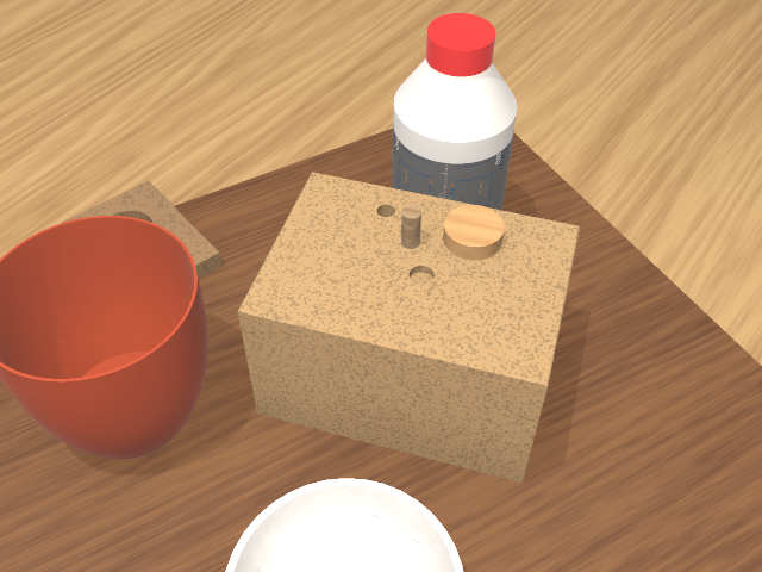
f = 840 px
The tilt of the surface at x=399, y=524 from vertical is 33 deg.
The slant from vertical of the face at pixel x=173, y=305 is 11 deg.
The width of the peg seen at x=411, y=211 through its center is 0.8 cm.
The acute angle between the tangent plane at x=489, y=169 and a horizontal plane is 90 deg.
